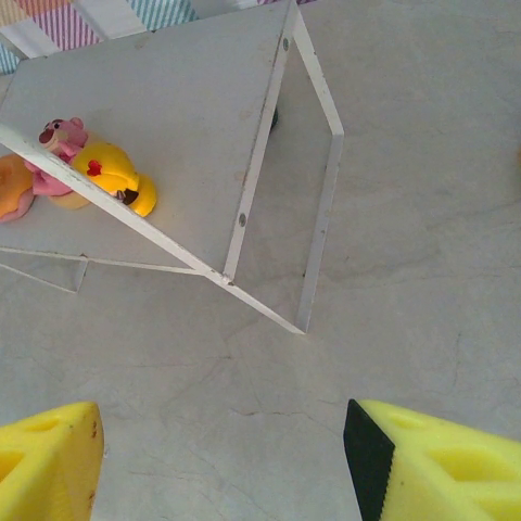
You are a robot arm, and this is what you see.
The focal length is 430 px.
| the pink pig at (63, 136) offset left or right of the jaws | Left by 11 centimetres |
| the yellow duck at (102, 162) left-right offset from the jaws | Left by 7 centimetres |
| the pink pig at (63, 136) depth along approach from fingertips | 23 centimetres |
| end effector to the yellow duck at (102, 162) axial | 17 centimetres |
